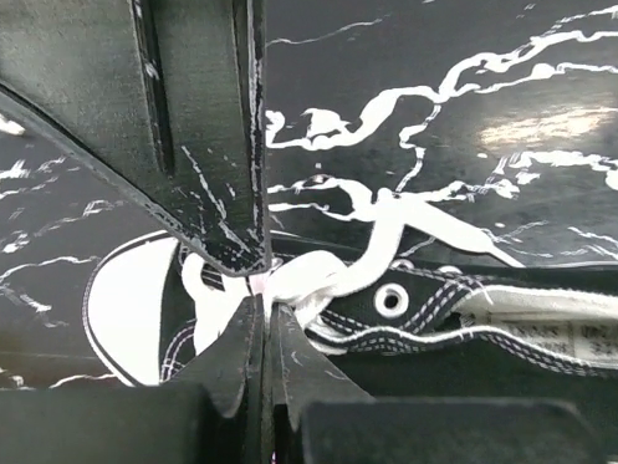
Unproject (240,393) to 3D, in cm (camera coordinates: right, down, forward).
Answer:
(-1.1, 2.6, 7.6)

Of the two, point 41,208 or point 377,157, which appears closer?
point 377,157

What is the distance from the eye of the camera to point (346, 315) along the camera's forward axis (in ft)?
0.479

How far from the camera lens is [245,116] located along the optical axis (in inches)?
4.32

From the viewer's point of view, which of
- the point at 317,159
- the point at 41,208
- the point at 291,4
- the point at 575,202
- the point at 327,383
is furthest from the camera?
the point at 41,208

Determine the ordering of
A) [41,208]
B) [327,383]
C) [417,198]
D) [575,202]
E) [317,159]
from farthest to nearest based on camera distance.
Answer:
[41,208], [317,159], [417,198], [575,202], [327,383]

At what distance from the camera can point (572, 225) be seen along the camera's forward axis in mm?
192

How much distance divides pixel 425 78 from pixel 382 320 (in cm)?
13.6

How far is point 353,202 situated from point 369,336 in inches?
3.82

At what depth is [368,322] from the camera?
5.63 inches

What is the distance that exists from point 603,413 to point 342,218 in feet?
0.411

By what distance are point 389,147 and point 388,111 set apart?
0.019 meters

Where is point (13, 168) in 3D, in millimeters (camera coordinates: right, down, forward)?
(-208, -45, 328)

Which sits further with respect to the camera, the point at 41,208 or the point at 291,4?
the point at 41,208

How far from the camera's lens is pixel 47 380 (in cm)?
26.7

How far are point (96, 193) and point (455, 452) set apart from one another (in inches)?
11.73

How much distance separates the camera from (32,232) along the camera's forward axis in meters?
0.303

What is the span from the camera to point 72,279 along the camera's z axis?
0.280 m

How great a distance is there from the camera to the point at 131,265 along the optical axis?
0.209 m

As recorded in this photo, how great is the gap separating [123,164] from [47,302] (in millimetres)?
221

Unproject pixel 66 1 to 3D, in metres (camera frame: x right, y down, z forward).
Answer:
(-0.047, -0.045, 0.093)

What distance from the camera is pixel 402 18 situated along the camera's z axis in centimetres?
24.5

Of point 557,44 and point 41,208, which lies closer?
point 557,44
